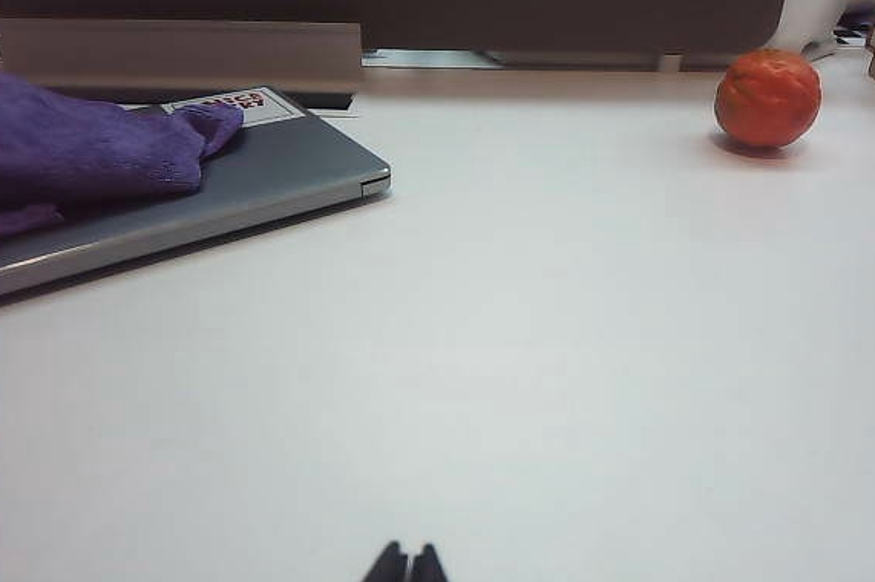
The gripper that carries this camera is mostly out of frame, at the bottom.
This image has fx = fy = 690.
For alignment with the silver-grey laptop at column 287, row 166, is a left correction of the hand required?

Yes

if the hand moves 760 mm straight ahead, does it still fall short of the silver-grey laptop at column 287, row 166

No

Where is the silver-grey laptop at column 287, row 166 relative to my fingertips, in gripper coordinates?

Left by 129 mm, then down by 89 mm, then forward by 389 mm

